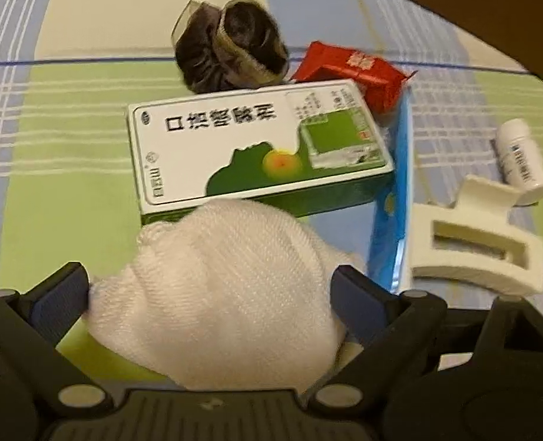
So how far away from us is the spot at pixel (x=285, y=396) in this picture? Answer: About 7 cm
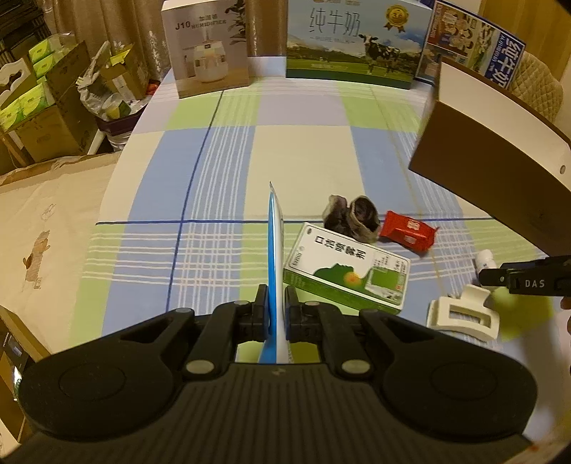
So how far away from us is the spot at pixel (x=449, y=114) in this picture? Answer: About 24 cm
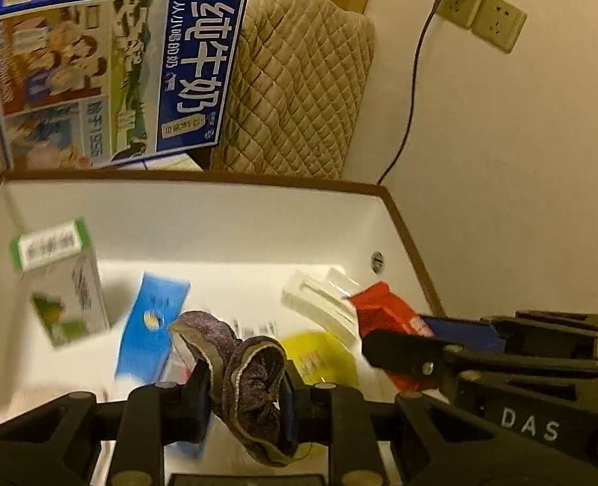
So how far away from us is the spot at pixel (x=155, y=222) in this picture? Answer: About 33 cm
